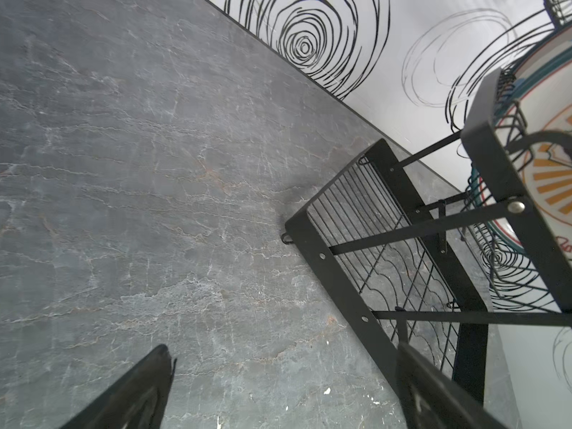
Q1. If I drew a straight line from the dish rack at <338, 285> to the surface at <59, 364>, how long would it be? Answer in inches. Just the number.
A1. 10.9

Q2. How far does the surface at <58, 172> sit from the surface at <340, 55>? Answer in inches. Just the number.
A2. 20.3

Q3. Distance between the surface at <279, 328> and the surface at <18, 273> please
Answer in inches. Just the number.
A3. 9.8

Q4. Where along the depth axis is the dish rack at <338, 285>, counting from the camera? Answer in inches. Just the number.
A4. 12.2

Q5. Give the depth of the surface at <18, 273> relative to the camera. Answer in inches. Just the number.
A5. 7.4

Q6. How far apart, point to point, are the surface at <382, 349> and the surface at <35, 342>? Answer in inches. Just the number.
A6. 14.0

